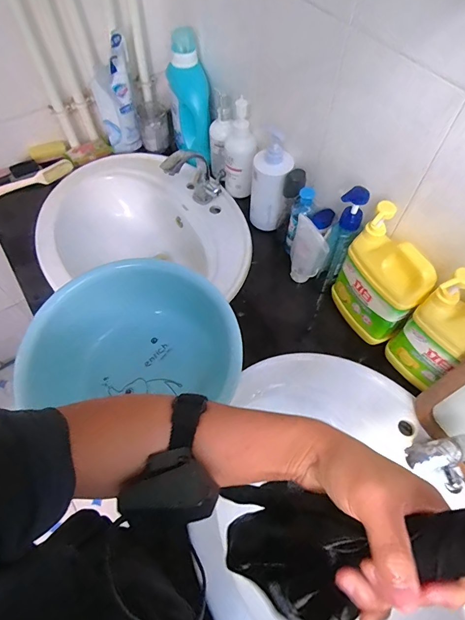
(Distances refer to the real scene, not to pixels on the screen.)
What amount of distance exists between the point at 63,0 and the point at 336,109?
0.590 m

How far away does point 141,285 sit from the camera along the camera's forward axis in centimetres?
63.8

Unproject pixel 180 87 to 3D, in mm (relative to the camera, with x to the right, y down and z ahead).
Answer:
(-121, -515, 850)

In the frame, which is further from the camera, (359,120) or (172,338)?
(172,338)

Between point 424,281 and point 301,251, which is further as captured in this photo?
point 301,251

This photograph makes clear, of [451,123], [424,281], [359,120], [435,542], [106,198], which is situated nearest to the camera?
[435,542]

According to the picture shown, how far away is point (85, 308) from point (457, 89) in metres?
0.619

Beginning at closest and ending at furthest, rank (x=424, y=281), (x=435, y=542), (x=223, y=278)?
(x=435, y=542) → (x=424, y=281) → (x=223, y=278)

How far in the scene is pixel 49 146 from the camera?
0.948 m

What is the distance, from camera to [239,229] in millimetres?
834

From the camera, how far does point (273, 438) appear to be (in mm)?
283

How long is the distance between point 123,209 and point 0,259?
20.79 inches

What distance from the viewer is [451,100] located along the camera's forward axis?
1.460 feet

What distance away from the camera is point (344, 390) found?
637 mm

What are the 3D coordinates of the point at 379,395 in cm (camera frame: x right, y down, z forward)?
(25.5, 14.9, 63.4)

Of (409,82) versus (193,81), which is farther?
(193,81)

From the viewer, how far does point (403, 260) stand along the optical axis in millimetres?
549

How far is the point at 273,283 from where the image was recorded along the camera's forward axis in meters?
0.789

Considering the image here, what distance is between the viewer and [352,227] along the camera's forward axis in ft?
2.029

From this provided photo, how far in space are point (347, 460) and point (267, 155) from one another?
62.6 centimetres

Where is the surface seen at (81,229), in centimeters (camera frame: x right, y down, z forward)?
(-35.7, -19.1, 87.1)

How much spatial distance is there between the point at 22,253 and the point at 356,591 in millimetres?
920

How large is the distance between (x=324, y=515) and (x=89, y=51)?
98.7 cm
